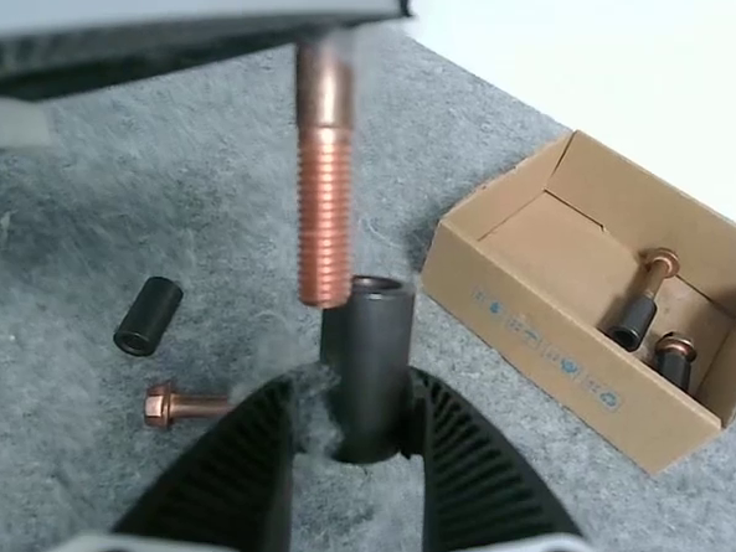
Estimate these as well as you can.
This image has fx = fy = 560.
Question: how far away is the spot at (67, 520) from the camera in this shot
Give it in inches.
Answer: 8.2 in

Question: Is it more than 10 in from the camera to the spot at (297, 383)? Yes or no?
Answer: no

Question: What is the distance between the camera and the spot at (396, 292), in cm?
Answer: 10.7 cm

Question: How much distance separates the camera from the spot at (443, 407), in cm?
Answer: 11.3 cm

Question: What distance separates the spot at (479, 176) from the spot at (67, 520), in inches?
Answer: 13.1 in

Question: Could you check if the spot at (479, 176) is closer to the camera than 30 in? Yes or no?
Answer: yes

